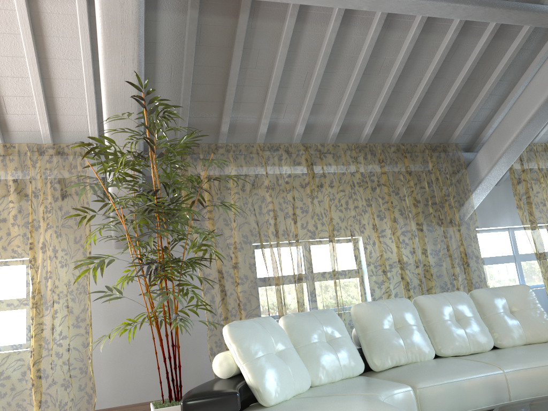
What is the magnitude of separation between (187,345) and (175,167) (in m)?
2.25

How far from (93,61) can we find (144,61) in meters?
0.43

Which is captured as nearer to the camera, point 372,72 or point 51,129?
point 51,129

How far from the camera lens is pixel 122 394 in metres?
4.97

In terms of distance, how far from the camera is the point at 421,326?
10.1ft

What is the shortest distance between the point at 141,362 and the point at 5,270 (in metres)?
7.64

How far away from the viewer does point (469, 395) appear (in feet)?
8.24

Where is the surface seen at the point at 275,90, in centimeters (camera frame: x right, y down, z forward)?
(1, -114, 471)

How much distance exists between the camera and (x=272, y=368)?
2.29m

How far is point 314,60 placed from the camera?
4616 mm

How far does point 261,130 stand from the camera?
5091 mm

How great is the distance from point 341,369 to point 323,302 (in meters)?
6.62

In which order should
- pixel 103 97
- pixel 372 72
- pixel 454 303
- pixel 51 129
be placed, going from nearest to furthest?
pixel 454 303 < pixel 103 97 < pixel 51 129 < pixel 372 72

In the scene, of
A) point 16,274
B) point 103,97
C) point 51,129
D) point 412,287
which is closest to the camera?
point 103,97

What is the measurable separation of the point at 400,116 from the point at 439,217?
19.3 ft

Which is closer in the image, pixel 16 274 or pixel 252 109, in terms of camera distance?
pixel 252 109

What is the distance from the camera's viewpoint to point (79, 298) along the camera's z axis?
10.9m

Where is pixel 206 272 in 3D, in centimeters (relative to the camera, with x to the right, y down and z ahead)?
(-150, 149, 1063)

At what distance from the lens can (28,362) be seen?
34.0 ft

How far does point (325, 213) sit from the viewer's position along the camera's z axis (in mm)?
9840

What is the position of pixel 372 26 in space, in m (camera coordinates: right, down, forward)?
(0.92, -1.67, 4.43)

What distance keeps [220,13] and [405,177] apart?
7790 millimetres

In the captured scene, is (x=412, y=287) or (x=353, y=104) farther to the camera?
(x=412, y=287)
